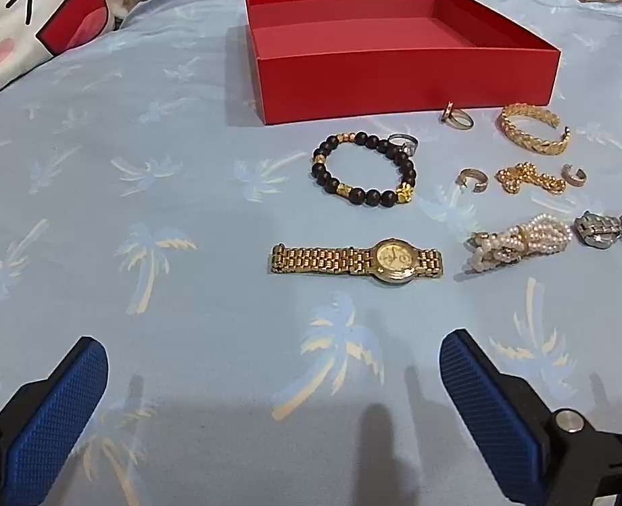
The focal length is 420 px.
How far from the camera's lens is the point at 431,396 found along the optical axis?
5.60 inches

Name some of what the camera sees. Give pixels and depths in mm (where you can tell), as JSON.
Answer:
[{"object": "gold watch", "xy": [357, 259], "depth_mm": 184}, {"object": "dark bead bracelet", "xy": [364, 175]}, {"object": "silver watch", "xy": [618, 225], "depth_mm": 188}, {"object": "pearl bracelet", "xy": [516, 242]}, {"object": "gold bangle", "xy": [533, 128]}, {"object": "empty red box", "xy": [405, 80], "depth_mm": 264}]

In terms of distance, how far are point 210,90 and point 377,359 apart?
0.27 meters

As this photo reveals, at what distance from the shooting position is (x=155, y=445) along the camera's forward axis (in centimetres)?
12.9

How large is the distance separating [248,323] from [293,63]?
16.8 cm

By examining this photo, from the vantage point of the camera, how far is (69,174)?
24.2 centimetres

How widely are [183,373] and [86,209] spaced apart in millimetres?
128

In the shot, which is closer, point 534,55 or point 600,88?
point 534,55

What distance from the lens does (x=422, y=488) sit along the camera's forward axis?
0.12 metres

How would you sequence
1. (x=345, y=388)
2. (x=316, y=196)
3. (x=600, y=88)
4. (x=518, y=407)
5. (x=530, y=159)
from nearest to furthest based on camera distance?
(x=518, y=407) → (x=345, y=388) → (x=316, y=196) → (x=530, y=159) → (x=600, y=88)

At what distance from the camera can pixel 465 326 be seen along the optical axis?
0.533 feet

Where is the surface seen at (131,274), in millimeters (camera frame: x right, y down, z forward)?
(-85, 11, 184)

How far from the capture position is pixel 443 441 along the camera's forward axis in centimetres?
13.0

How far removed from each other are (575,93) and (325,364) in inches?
13.75

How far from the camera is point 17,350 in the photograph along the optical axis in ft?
0.49

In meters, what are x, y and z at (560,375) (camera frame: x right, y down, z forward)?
(0.101, 0.051, 0.142)

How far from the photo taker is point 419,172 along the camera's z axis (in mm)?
234

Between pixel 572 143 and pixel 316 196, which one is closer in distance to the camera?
pixel 316 196
